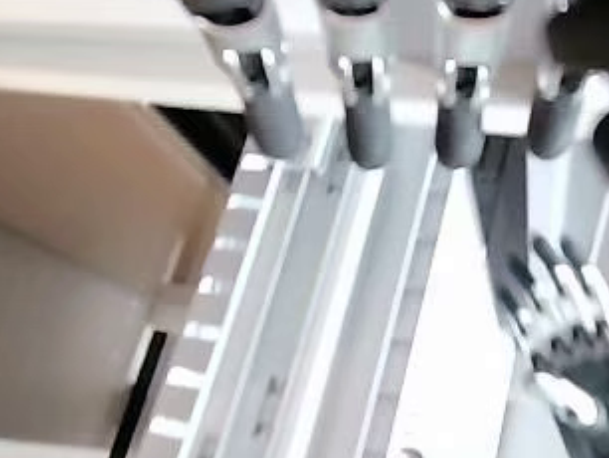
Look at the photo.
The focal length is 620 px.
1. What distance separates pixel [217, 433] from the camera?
about 32.6cm
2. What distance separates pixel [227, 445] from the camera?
about 32.0cm
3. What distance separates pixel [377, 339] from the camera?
about 31.3cm
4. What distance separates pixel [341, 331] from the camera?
about 32.9cm
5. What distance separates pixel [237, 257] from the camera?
about 38.1cm
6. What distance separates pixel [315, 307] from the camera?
about 33.7cm
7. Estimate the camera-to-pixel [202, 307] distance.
about 37.3cm
